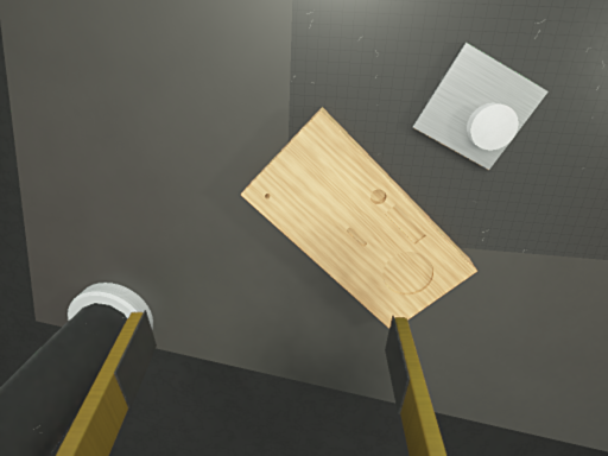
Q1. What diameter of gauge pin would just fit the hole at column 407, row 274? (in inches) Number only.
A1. 1.8

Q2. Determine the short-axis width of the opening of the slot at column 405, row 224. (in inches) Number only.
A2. 0.5

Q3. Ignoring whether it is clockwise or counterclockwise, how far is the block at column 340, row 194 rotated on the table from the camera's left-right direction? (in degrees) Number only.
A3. 44

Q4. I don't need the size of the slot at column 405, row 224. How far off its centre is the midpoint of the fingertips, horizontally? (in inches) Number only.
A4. 3.7

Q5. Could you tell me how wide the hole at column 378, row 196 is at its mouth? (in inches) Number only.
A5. 0.5

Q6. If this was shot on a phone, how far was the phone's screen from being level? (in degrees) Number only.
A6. 24

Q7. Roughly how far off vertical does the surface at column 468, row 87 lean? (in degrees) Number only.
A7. 90

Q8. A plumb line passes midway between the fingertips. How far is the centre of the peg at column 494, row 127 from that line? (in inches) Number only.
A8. 5.7

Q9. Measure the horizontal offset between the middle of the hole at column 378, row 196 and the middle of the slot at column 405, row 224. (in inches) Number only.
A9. 1.4

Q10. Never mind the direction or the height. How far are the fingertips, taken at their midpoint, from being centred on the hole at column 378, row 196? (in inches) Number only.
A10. 2.4

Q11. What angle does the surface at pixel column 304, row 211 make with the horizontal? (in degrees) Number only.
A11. 0

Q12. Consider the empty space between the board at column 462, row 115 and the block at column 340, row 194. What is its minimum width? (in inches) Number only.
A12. 1.7

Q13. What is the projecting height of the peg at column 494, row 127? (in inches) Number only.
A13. 0.5

